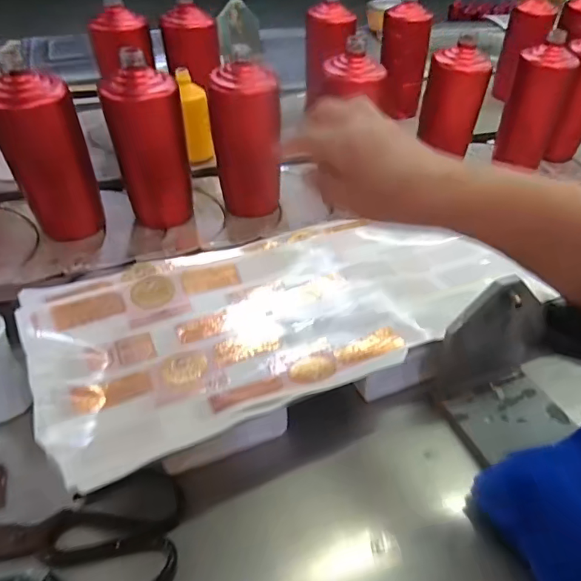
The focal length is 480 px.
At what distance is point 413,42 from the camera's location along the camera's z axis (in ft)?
2.71

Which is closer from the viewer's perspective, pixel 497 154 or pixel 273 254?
pixel 273 254

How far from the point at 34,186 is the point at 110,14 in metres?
0.32

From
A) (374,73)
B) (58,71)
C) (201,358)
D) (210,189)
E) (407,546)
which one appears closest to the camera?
(201,358)

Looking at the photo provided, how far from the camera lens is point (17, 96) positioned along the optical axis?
1.758 ft

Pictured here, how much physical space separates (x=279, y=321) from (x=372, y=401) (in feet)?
0.39

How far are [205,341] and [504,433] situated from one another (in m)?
0.29

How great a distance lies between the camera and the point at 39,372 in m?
0.41

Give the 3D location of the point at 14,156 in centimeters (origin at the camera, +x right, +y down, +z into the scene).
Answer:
(-29.0, -13.9, 55.7)

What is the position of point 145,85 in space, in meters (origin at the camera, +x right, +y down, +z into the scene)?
(-0.154, -0.219, 0.562)

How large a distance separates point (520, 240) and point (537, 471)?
178mm

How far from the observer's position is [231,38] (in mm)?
1141

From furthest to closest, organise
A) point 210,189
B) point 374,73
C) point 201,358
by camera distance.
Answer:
1. point 210,189
2. point 374,73
3. point 201,358

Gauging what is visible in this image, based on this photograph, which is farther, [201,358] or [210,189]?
[210,189]

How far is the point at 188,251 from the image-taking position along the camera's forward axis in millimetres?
597

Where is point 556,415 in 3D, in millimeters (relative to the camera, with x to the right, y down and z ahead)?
(249, 118, 419)

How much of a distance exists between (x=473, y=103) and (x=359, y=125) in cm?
44.4

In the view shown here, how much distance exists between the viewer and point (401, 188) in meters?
0.30

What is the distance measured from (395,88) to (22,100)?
0.59m

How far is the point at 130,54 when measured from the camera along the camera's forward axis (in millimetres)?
550

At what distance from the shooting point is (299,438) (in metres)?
0.44

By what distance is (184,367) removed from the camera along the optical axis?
0.43m

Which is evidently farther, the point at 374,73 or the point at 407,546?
the point at 374,73
